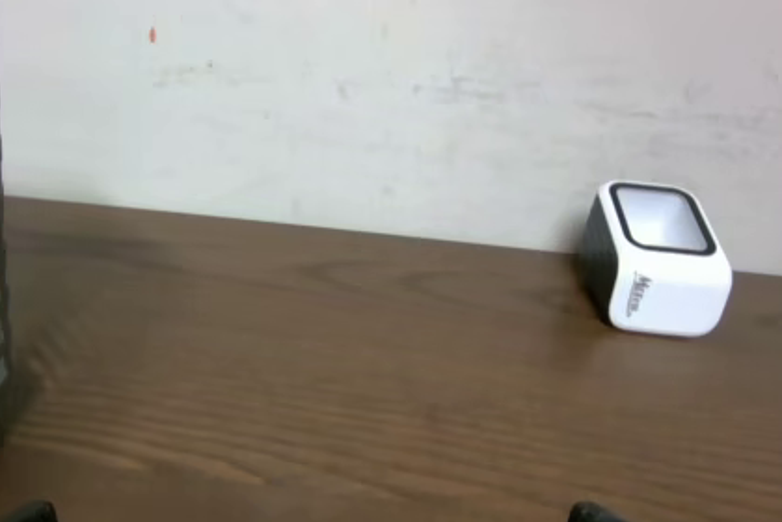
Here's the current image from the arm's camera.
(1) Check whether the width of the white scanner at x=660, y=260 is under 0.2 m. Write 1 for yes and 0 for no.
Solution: 1
